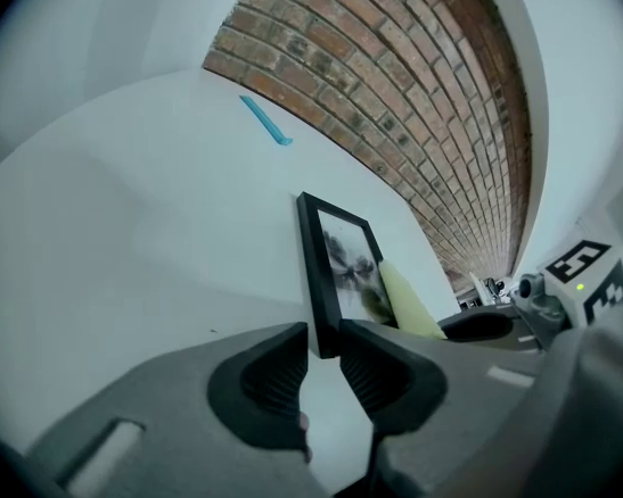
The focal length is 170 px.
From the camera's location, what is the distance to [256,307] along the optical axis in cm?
10.0

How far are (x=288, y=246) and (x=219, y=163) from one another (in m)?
0.104

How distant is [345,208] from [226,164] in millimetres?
166

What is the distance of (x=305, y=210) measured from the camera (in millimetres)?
161

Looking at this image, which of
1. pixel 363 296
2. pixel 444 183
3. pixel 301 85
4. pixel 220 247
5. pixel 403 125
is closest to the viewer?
pixel 220 247

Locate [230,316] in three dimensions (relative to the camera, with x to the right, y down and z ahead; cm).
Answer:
(-4.5, 3.8, 8.9)

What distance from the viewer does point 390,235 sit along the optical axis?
29.8 centimetres

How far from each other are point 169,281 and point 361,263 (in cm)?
16.2

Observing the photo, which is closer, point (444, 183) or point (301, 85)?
point (301, 85)

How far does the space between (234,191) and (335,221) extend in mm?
109

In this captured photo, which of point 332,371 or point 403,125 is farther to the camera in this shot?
point 403,125

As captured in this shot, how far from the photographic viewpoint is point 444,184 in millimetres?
597

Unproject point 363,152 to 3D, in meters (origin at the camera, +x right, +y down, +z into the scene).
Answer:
(0.164, -0.307, 0.484)

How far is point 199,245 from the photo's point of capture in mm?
98

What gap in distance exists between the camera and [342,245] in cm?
17.4

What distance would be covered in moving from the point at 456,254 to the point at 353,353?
161.8cm

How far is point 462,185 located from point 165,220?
982 mm

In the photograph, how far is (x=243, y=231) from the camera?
4.82 inches

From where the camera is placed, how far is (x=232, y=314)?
0.090m

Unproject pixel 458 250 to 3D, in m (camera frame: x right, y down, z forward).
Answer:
(1.203, 0.027, 1.136)

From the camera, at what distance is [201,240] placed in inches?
3.92

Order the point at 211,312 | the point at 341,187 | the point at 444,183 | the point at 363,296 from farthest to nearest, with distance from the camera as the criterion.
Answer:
the point at 444,183
the point at 341,187
the point at 363,296
the point at 211,312

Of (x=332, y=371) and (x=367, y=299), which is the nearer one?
(x=332, y=371)
